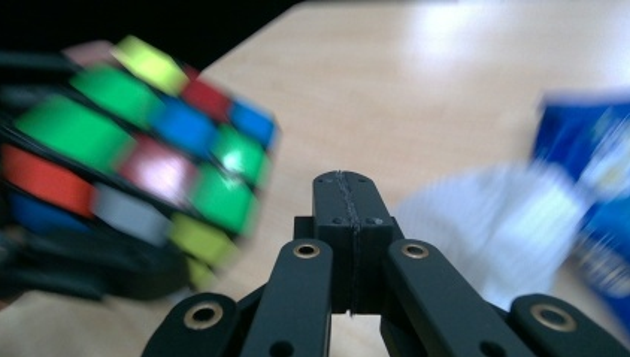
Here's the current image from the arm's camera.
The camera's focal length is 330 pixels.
Judge whether the surface at column 317, row 136 lies more than 200 millimeters away from the camera. (Y/N)
=> Y
need distance the surface at column 302, row 100 to the surface at column 572, row 299
Give it in mm.
=> 283
Please compare the surface at column 329, row 275 and the surface at column 594, row 63 and say which is nearer to the camera.
=> surface at column 329, row 275
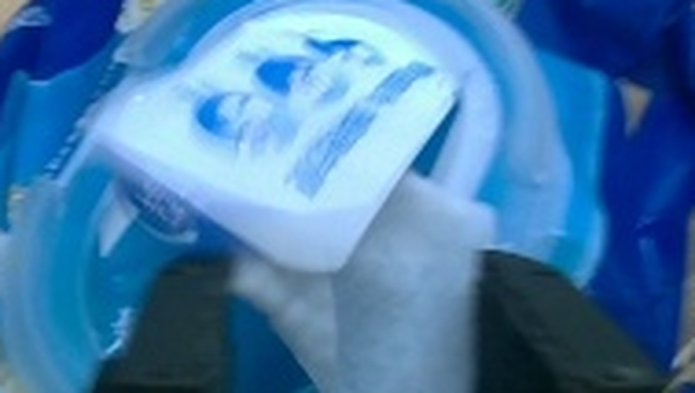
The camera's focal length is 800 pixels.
Judge whether the crumpled blue wipes pack at column 649, row 104 lies more than 400 millimeters away from the camera. (Y/N)
=> N
need distance the surface at column 343, row 310 to the white wipe at column 387, row 314
Give it in mm.
=> 5
Please compare the surface at column 601, row 134 and the surface at column 288, row 354 and say which is nearer to the camera.
=> surface at column 288, row 354
